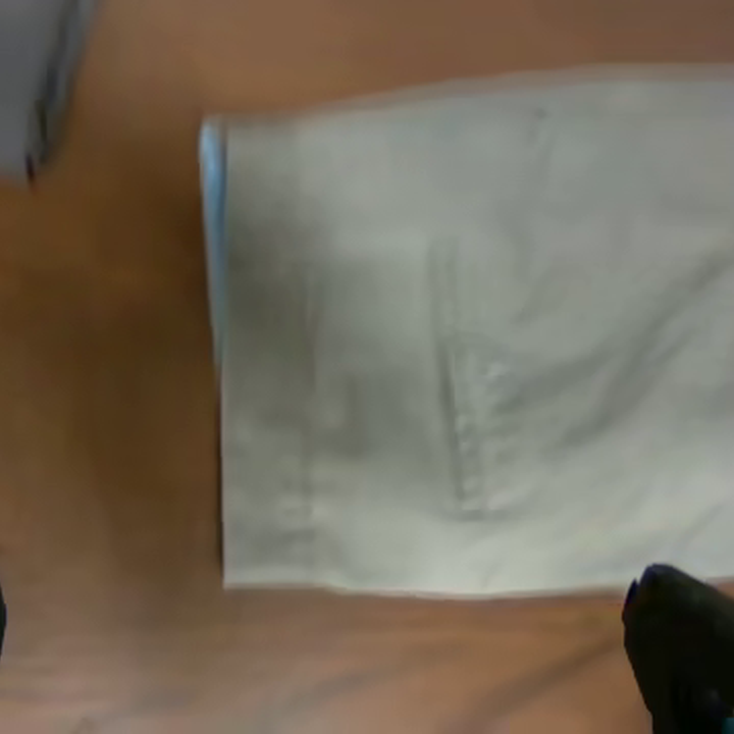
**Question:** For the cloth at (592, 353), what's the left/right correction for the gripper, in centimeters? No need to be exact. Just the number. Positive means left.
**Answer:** -15

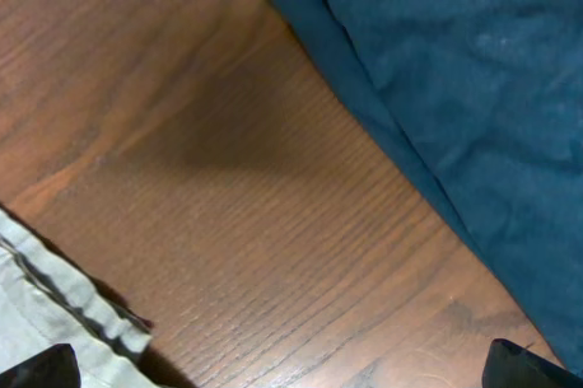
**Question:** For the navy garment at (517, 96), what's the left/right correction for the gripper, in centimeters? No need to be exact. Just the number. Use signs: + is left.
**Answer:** -13

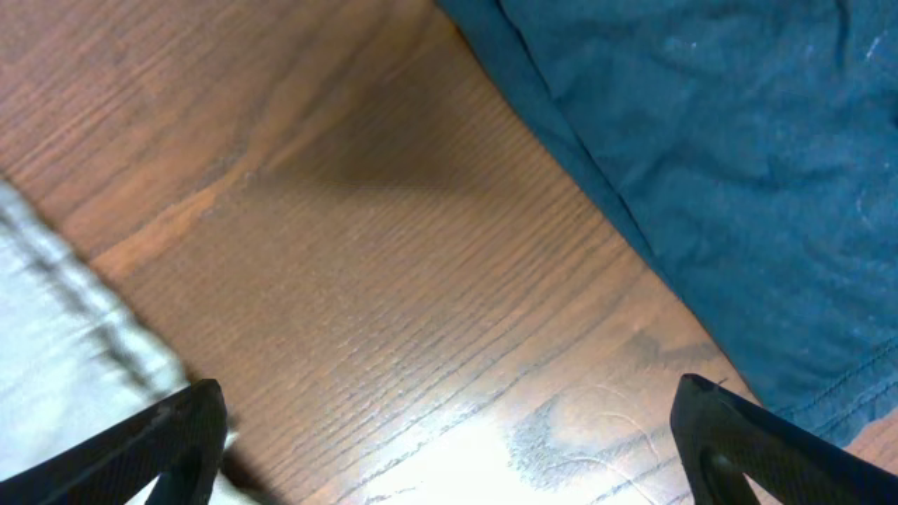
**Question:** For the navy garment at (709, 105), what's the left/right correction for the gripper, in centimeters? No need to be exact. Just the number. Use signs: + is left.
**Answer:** -13

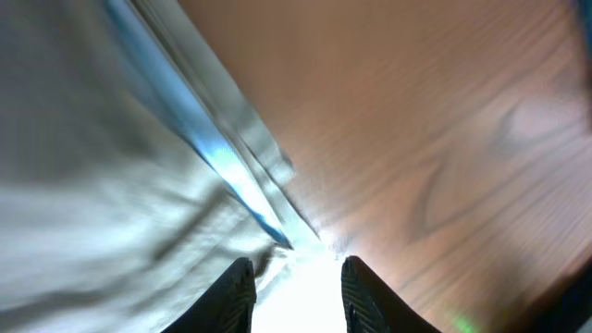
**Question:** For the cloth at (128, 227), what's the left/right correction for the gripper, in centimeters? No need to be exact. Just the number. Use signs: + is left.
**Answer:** 9

